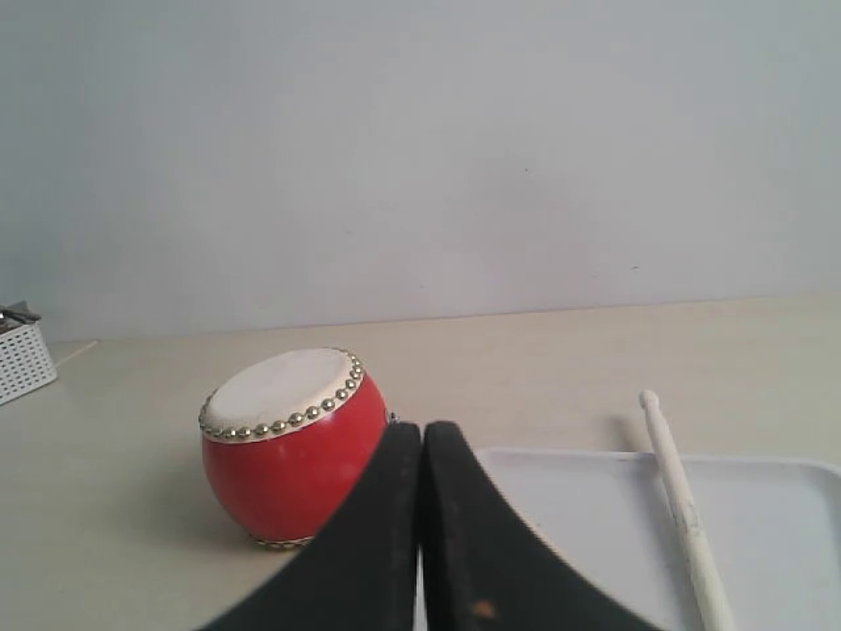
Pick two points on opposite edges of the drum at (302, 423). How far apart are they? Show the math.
True span ~ 12.4 cm
Edge pixels: (221, 505), (362, 364)
Span in pixels = sqrt((362 - 221)**2 + (505 - 364)**2) = 199 px
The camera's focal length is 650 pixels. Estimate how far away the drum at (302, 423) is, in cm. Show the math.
Distance = focal length * true span / span in pixels = 650 * 12.4 / 199 = 40.5 cm
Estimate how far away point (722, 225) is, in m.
0.610
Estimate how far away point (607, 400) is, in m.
0.526
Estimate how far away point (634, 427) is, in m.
0.486
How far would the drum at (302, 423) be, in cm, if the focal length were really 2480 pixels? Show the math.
Distance = focal length * true span / span in pixels = 2480 * 12.4 / 199 = 154.5 cm
